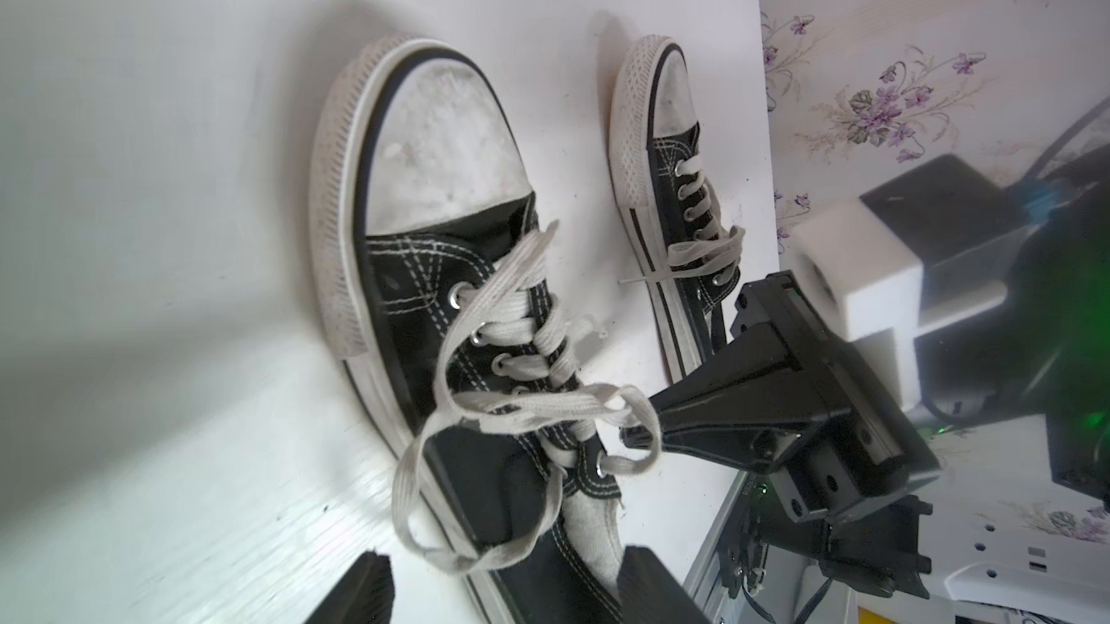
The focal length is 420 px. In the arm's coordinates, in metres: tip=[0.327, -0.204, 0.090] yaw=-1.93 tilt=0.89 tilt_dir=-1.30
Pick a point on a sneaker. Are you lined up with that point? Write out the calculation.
Sneaker: at (452, 335)
Going straight down, the gripper lands at: (351, 479)
Offset right in the image ≈ 0.016 m
Offset up in the image ≈ 0.049 m
Image right, in the arm's axes = (cos(yaw), sin(yaw)) = (cos(-1.93), sin(-1.93)) = (-0.352, -0.936)
Image up, in the arm's axes = (-sin(yaw), cos(yaw)) = (0.936, -0.352)
Move = offset right × image right + offset up × image up = 0.016 × (-0.352, -0.936) + 0.049 × (0.936, -0.352) = (0.040, -0.032) m
Target = tip + move = (0.327, -0.204) + (0.040, -0.032) = (0.367, -0.236) m
Distance to move = √(0.040² + (-0.032)²) = 0.051 m
Lined up (within 0.02 m)? 0.051 ≥ 0.02, so no
